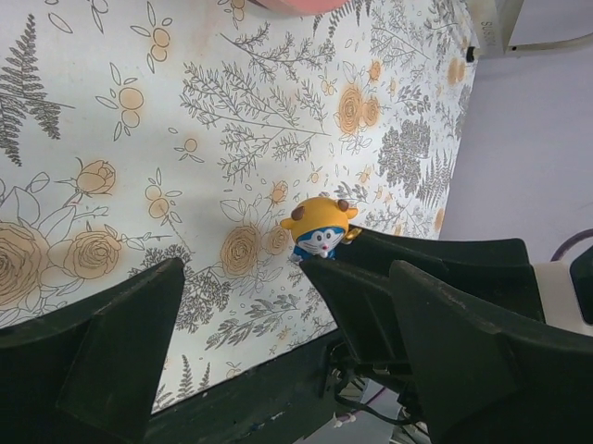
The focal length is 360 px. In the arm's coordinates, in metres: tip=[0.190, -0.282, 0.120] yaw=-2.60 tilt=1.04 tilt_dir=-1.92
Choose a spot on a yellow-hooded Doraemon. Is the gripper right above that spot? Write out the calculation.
Yellow-hooded Doraemon: at (318, 224)
Spot straight below the gripper: (148, 225)
Error right in the image ≈ 0.032 m
Error up in the image ≈ 0.010 m
Image right, in the arm's axes = (cos(yaw), sin(yaw)) = (cos(-2.60), sin(-2.60)) = (-0.857, -0.516)
Image up, in the arm's axes = (-sin(yaw), cos(yaw)) = (0.516, -0.857)
Move = error right × image right + error up × image up = 0.032 × (-0.857, -0.516) + 0.010 × (0.516, -0.857) = (-0.022, -0.025) m
Goal = tip + move = (0.190, -0.282) + (-0.022, -0.025) = (0.168, -0.307) m
Length of the move = √((-0.022)² + (-0.025)²) = 0.033 m
Lined up (within 0.02 m)? 0.033 ≥ 0.02, so no
